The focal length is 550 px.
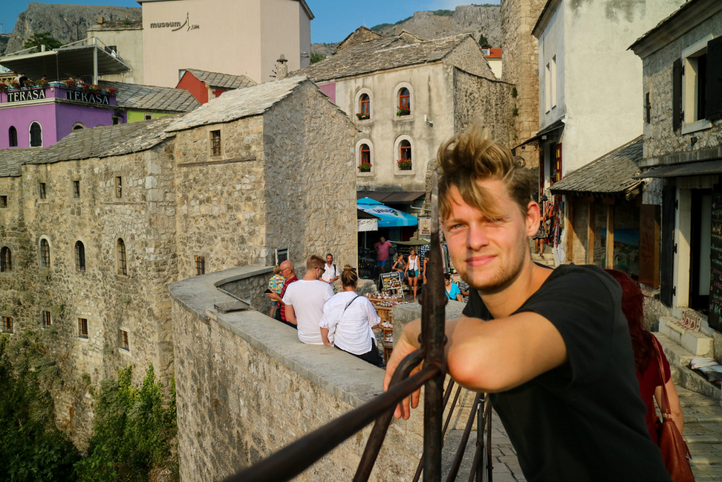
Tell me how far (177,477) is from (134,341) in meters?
4.78

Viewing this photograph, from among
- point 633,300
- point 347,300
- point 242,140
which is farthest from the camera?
point 242,140

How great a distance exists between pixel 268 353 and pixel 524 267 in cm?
420

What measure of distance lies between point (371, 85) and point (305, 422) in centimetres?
2193

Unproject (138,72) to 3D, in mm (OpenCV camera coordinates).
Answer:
(-15882, -12011, 39000)

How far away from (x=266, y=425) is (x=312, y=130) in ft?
33.8

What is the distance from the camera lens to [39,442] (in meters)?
18.6

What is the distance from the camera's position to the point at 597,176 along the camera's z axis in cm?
1277

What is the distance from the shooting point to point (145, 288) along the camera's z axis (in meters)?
14.9

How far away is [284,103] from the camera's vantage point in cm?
1336

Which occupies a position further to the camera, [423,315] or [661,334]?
[661,334]

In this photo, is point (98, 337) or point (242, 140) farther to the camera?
point (98, 337)

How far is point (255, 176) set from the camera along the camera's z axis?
41.7 feet

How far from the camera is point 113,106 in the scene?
2611cm

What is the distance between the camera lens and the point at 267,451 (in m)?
5.55

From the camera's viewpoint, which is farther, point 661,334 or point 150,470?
point 150,470

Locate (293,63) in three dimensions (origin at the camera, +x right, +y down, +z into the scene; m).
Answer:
(-4.67, -12.18, 37.56)

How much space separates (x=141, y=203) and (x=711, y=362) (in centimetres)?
1321

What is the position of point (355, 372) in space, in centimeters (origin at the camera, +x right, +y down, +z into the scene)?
(-5, 106, 444)

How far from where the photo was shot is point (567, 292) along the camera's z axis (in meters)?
1.25

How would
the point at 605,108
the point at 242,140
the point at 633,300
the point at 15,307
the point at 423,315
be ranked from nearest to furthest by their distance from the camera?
the point at 423,315 < the point at 633,300 < the point at 242,140 < the point at 605,108 < the point at 15,307

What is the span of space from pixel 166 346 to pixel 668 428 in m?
13.9

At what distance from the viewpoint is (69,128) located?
81.3 ft
